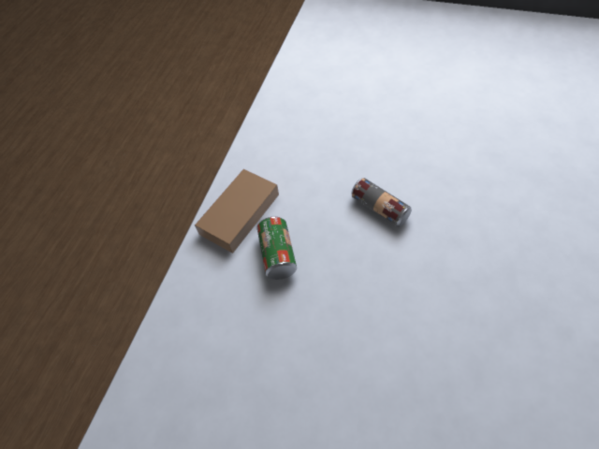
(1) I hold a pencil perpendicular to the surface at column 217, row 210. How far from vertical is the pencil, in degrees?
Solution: 0°.
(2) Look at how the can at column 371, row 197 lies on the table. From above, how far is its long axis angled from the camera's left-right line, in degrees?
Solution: 42°.
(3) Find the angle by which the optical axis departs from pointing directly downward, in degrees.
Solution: 33°.
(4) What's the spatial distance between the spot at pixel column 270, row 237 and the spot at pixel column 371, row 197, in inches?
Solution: 9.6 inches.
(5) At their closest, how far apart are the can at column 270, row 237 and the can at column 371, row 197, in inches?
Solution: 6.5 inches.
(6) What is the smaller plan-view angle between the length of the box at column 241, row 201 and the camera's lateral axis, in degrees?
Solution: 58°.
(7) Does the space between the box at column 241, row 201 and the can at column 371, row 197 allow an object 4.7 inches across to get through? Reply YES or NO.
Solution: YES.
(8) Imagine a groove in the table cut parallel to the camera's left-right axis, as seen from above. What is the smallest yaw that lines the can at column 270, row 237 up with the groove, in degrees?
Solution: 78°.
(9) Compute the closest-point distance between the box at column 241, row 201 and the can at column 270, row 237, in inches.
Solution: 1.0 inches.
